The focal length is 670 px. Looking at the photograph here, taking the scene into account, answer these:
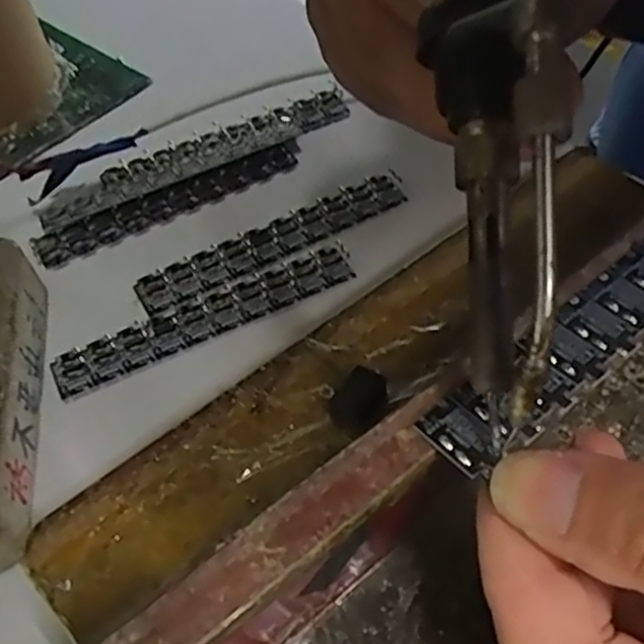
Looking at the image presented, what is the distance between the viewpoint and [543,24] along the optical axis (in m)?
0.12

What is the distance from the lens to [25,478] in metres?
0.20

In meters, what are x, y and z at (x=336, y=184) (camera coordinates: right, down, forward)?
(0.006, -0.054, 0.275)

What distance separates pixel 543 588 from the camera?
120 mm

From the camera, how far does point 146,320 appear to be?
238mm

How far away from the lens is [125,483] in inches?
7.26

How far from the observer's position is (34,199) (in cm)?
27.3

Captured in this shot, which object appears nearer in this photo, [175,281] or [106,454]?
[106,454]

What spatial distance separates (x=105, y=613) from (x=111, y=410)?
0.235 ft

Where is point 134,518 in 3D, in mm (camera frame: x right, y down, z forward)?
(-51, 53, 178)

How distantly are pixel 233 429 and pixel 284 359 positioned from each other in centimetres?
2.8

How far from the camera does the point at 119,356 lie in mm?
226

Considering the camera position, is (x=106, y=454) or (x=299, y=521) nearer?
(x=299, y=521)

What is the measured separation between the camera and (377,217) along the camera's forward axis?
26.4 centimetres

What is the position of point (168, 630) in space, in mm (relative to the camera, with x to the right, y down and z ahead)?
(-28, 56, 116)

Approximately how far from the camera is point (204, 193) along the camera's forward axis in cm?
27.7

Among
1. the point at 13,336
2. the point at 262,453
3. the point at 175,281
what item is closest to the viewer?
the point at 262,453

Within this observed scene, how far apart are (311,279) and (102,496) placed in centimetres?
10.5

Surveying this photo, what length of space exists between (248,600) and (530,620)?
5.2 centimetres

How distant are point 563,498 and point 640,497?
13 mm

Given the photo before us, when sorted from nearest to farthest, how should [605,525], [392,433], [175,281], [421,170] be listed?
1. [605,525]
2. [392,433]
3. [175,281]
4. [421,170]

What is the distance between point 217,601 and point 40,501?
0.330ft

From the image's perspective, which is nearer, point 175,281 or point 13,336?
point 13,336
